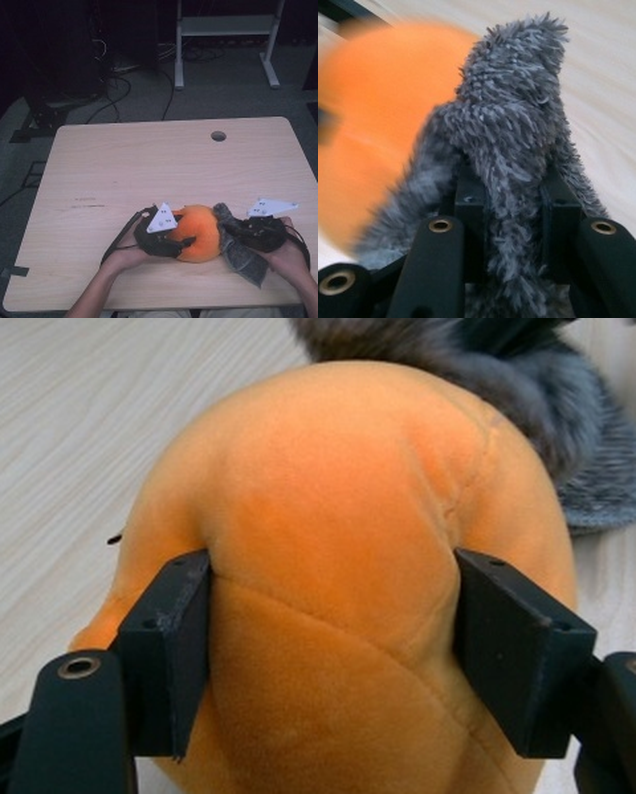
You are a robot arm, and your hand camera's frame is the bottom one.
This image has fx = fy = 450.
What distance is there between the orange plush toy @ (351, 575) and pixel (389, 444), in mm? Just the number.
26
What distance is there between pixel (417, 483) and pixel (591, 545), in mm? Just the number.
147
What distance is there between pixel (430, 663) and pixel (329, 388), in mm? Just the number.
56
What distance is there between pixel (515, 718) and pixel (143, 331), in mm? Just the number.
376
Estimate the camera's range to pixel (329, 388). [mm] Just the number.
88
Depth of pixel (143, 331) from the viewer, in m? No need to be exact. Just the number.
0.34
